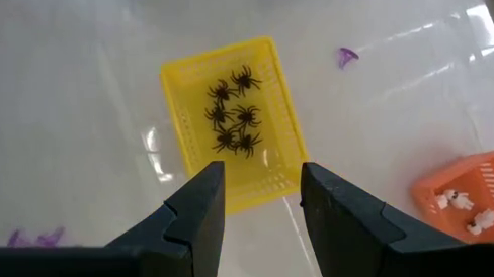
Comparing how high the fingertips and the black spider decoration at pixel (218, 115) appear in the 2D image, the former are lower.
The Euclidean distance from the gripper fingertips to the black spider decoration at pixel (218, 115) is 10.0 inches.
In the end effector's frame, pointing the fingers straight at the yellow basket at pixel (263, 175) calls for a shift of 0.6 inches right and 4.9 inches down.
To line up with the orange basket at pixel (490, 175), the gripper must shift right.
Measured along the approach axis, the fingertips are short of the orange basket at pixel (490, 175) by 9.6 inches.
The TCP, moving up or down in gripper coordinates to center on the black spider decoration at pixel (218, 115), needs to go 2.4 inches down.
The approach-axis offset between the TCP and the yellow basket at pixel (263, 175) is 8.8 inches.
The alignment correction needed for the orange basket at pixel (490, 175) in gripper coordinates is 11.2 inches right and 5.3 inches down.
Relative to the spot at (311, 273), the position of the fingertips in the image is higher.
